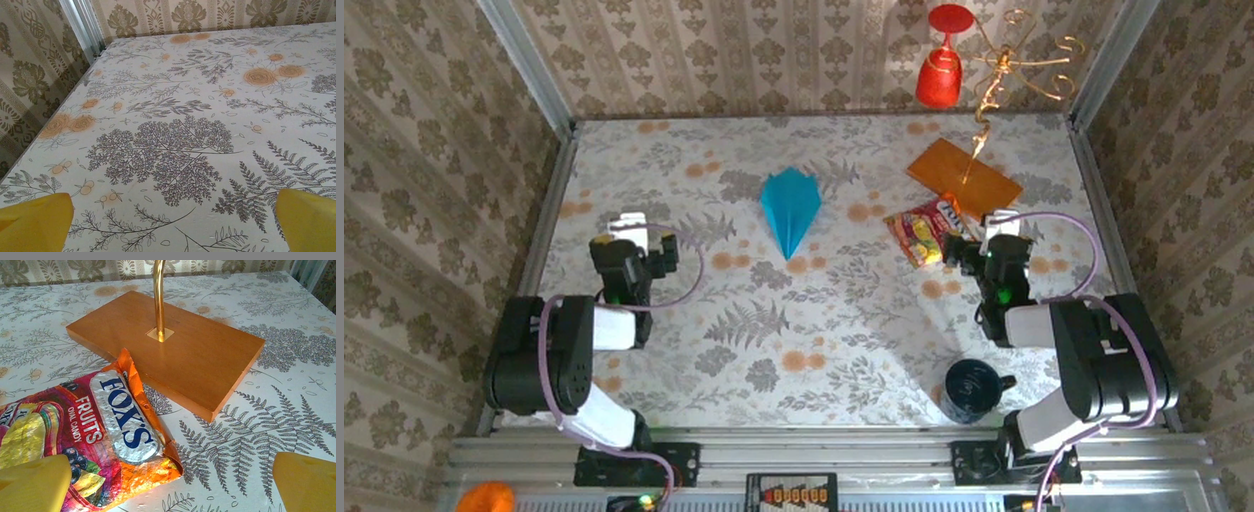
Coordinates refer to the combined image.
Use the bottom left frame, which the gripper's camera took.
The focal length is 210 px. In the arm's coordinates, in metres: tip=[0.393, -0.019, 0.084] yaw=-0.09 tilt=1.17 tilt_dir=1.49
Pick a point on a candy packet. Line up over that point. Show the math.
Candy packet: at (105, 428)
Going straight down, the gripper lands at: (174, 501)
Error right in the picture ≈ -0.049 m
Error up in the picture ≈ 0.042 m
Picture right, in the arm's axes = (cos(yaw), sin(yaw)) = (cos(-0.09), sin(-0.09)) = (0.996, -0.090)
Picture up, in the arm's axes = (-sin(yaw), cos(yaw)) = (0.090, 0.996)
Move = error right * picture right + error up * picture up = -0.049 * (0.996, -0.090) + 0.042 * (0.090, 0.996) = (-0.045, 0.046) m
Target = tip + move = (0.393, -0.019) + (-0.045, 0.046) = (0.348, 0.027) m
Length of the move = sqrt((-0.045)^2 + 0.046^2) = 0.064 m
Lined up to begin with (within 0.02 m)? 0.064 >= 0.02, so no
